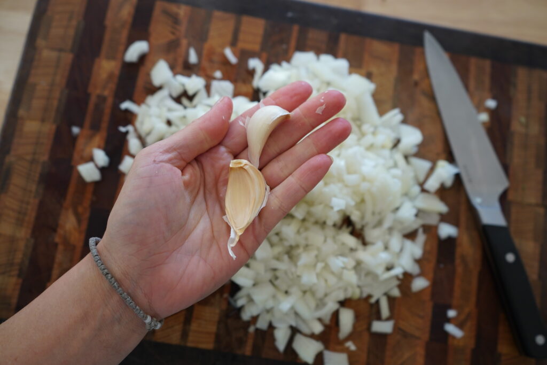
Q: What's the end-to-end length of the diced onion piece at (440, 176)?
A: 2.6 centimeters
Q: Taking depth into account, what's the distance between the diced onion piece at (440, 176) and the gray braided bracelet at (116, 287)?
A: 23.1 centimeters
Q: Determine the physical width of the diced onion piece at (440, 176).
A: 1.8 centimeters
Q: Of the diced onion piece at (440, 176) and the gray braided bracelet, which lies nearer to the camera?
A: The gray braided bracelet
